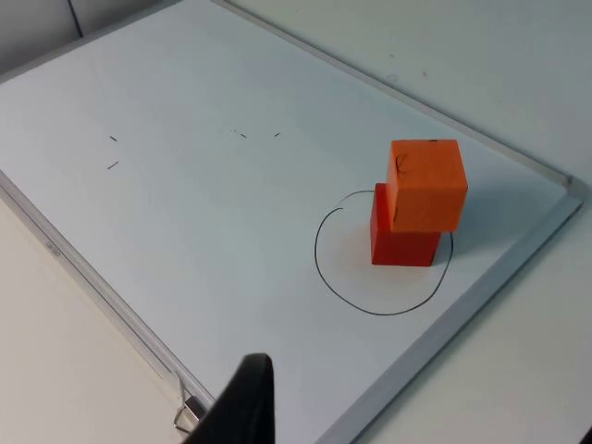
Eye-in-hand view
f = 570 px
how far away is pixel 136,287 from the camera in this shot About 478 millimeters.
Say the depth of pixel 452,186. About 401 millimeters.
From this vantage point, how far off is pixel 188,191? About 549 millimeters.
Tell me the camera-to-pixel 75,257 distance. About 503 millimeters.
